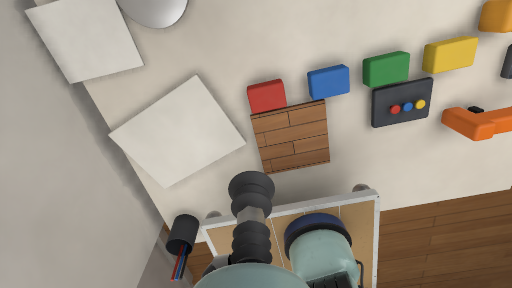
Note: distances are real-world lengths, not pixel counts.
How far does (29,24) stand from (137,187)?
0.545 m

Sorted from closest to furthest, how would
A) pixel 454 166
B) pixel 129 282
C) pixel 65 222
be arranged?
1. pixel 65 222
2. pixel 129 282
3. pixel 454 166

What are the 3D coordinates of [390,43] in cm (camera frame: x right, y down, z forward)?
(35.2, -26.3, 60.2)

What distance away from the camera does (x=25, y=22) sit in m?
0.554

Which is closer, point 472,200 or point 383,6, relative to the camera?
point 383,6

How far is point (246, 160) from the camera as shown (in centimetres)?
77.0

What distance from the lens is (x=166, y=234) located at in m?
2.002

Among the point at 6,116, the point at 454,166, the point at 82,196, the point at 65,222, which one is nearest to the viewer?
the point at 6,116

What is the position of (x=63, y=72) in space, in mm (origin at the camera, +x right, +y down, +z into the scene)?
(-515, -191, 615)

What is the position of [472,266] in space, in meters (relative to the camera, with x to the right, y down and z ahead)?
(2.192, 1.240, 2.328)

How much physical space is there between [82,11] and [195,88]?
1.011 ft

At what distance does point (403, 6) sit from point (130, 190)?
971mm

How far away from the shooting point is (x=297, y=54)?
2.005 feet

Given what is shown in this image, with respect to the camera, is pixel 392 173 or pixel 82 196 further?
pixel 392 173

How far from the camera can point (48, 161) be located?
540 millimetres

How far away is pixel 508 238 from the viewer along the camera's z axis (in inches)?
83.83

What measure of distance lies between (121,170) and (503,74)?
1.181m

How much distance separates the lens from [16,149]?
47.9 centimetres

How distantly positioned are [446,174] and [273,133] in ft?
2.121

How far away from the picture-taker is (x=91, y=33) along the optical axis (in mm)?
571

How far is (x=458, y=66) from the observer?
0.585m

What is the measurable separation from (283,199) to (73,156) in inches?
25.94
